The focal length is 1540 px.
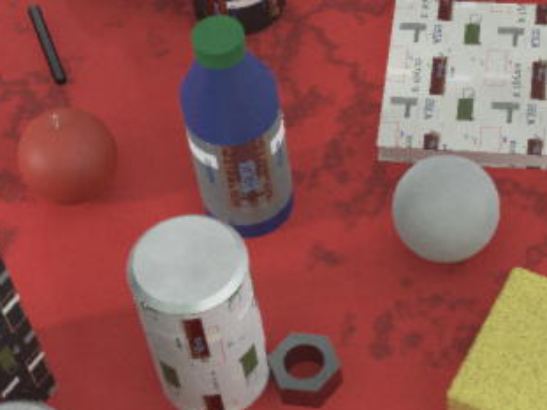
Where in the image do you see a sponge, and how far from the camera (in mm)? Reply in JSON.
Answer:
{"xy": [530, 365], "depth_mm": 872}

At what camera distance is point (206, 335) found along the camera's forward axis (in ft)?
2.75

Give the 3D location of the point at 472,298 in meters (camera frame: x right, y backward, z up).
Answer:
(0.123, -0.947, -0.058)

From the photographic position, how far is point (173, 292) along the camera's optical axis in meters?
0.82

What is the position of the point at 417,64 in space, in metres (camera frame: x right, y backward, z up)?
(0.098, -1.047, 0.096)

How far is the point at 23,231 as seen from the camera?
3.326 ft

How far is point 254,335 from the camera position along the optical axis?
2.864 ft

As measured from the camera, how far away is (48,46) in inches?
43.33

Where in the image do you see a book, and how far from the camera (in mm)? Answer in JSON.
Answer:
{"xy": [533, 87], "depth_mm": 1025}

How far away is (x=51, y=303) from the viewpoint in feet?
3.21

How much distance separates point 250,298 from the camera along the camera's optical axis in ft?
2.79

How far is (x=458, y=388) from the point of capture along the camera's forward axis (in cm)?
86.8
